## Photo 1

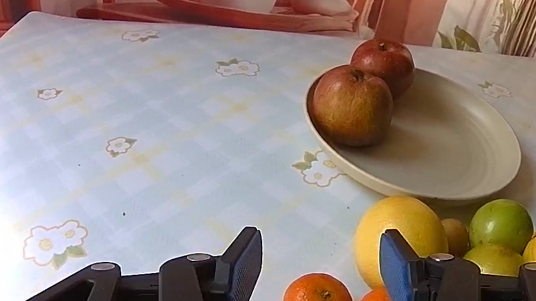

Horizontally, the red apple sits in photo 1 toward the right.
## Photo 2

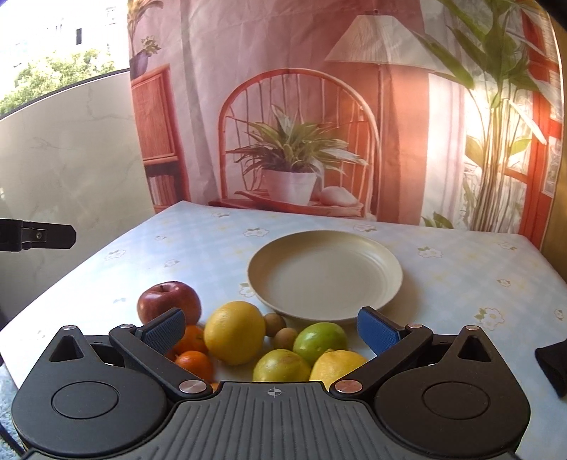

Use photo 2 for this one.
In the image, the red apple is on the left.
